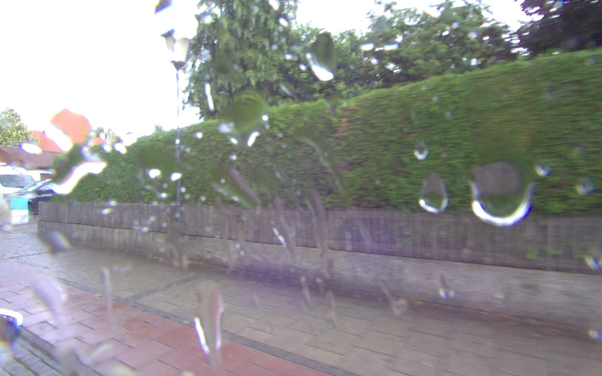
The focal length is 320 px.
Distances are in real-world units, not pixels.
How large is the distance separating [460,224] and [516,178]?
28.4 inches

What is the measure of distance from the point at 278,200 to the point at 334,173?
1.05 m

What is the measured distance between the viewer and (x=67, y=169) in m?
9.34

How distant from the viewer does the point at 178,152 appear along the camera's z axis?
5988 millimetres

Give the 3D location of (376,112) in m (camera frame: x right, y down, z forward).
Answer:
(0.95, -0.92, 4.00)

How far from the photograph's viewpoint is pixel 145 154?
686 centimetres

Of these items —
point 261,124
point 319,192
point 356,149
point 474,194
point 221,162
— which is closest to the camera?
point 474,194

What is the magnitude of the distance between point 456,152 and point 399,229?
1079 millimetres

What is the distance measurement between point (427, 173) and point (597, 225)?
1.56 m

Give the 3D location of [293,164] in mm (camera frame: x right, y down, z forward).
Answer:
(-115, -327, 4657)

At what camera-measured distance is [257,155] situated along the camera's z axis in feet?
16.5

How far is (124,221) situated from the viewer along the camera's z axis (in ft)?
24.1

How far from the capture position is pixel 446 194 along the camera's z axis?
3536mm

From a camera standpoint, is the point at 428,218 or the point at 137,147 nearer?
the point at 428,218

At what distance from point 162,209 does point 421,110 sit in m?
5.28

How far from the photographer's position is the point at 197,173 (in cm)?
584

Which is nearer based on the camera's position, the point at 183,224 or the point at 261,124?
the point at 261,124

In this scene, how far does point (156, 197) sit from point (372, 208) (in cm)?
477

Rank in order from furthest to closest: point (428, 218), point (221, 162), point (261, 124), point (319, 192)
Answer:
point (221, 162), point (261, 124), point (319, 192), point (428, 218)

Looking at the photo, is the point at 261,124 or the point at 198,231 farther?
the point at 198,231

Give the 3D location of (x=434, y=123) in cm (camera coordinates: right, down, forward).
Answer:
(152, -70, 359)

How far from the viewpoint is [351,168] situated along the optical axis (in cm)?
425

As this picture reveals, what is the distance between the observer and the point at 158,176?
6667mm
